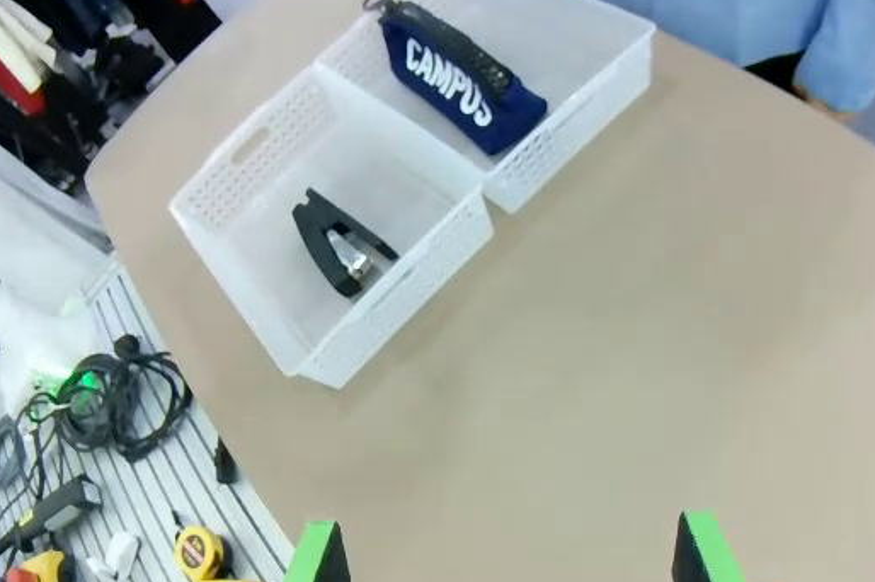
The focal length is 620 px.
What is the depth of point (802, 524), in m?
0.380
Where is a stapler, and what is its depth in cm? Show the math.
Pixel: (327, 228)
Edge pixels: (315, 261), (357, 219)
Span in the image = √((357 - 315)² + (261 - 219)²) = 59 px
Physical span ≈ 5.5 cm
Distance from the camera = focal length · physical span / span in the image = 620 · 5.5 / 59 = 57.8 cm
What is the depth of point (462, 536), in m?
0.445
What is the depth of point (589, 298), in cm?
48.4
